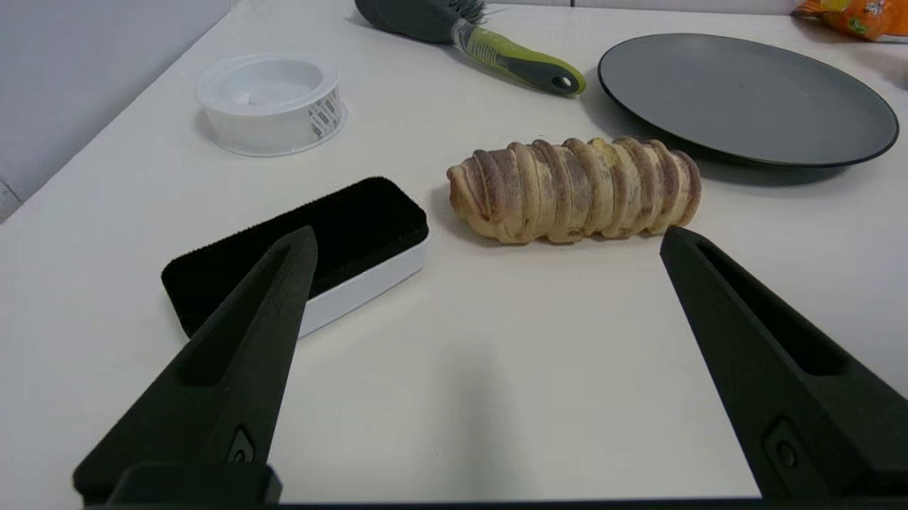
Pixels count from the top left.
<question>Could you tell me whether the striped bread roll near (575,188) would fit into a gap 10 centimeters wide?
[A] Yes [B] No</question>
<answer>A</answer>
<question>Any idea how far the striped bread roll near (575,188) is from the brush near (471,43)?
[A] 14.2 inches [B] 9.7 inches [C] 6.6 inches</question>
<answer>B</answer>
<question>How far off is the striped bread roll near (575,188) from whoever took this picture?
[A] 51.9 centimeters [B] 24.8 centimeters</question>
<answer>B</answer>
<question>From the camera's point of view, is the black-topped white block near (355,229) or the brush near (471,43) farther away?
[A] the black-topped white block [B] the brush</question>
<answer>B</answer>
